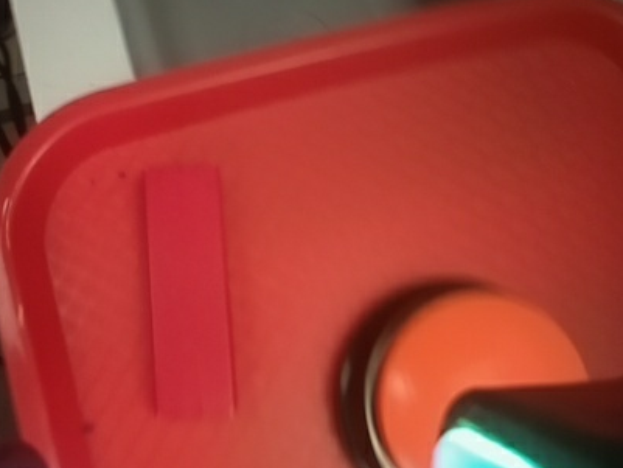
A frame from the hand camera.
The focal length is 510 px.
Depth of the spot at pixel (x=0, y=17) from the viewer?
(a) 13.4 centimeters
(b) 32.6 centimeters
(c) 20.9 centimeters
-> c
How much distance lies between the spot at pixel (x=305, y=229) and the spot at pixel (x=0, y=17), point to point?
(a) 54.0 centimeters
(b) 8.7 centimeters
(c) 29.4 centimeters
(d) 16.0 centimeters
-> d
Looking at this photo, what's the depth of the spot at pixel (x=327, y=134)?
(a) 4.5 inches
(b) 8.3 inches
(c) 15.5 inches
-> b
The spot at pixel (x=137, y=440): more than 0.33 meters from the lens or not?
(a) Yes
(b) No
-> b
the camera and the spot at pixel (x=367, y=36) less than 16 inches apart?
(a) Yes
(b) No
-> a
